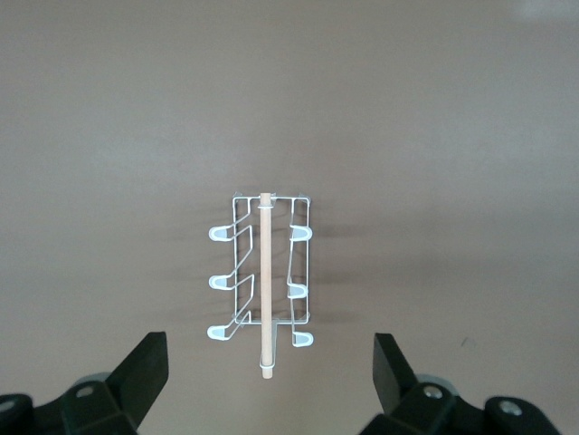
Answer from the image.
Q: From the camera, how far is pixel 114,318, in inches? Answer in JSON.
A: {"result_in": 25.3}
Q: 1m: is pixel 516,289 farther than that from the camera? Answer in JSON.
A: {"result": false}
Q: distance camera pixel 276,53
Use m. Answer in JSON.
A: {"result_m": 0.590}
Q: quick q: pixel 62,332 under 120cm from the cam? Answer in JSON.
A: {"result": true}
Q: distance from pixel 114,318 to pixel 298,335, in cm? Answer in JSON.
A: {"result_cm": 37.1}
